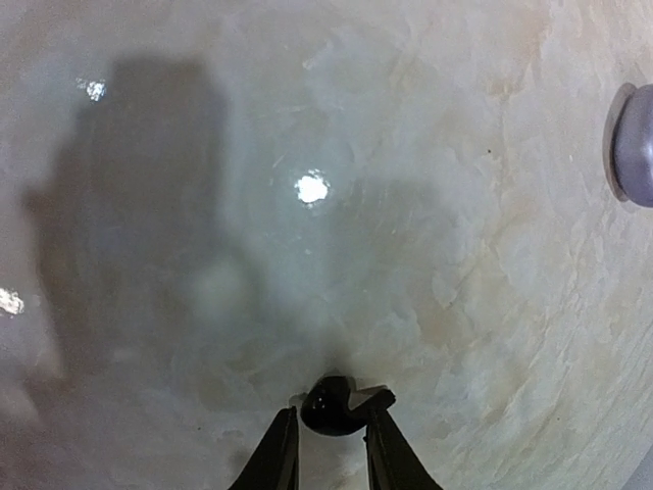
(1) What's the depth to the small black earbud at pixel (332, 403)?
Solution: 0.095 m
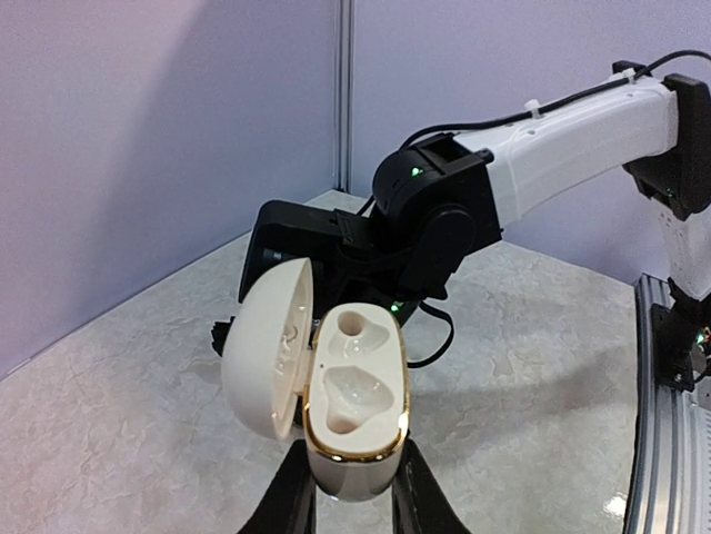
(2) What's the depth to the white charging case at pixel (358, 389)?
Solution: 0.080 m
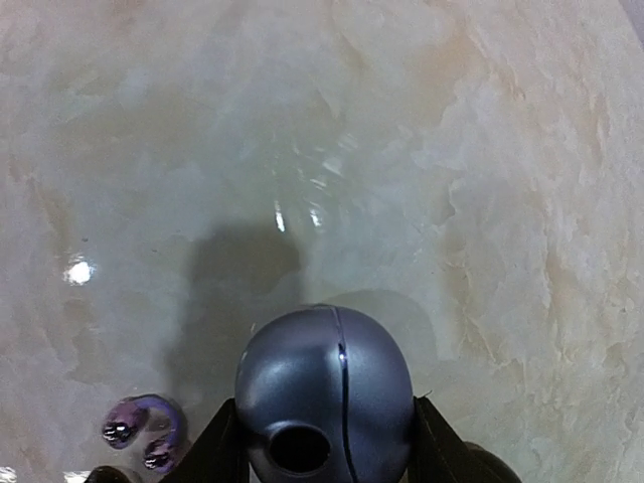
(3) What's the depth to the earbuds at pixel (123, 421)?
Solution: 0.089 m
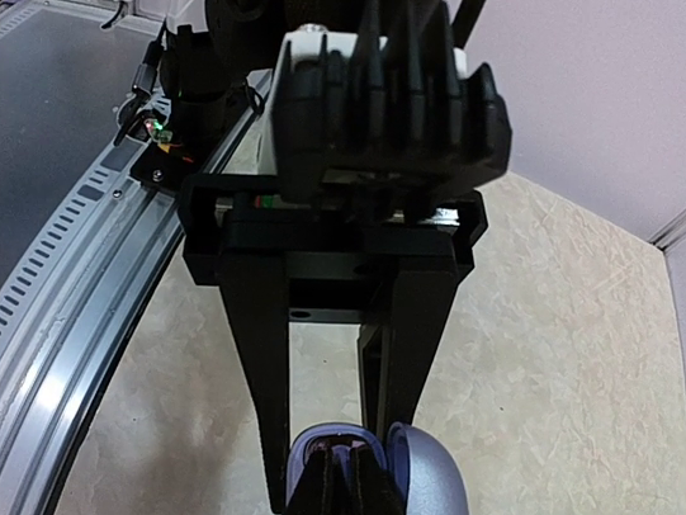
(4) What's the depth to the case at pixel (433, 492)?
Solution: 0.088 m
